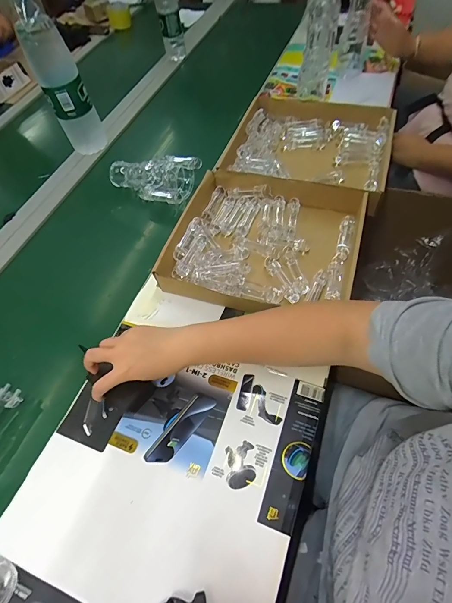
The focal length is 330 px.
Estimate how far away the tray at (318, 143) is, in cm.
71.5
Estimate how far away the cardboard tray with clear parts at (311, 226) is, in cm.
58.1
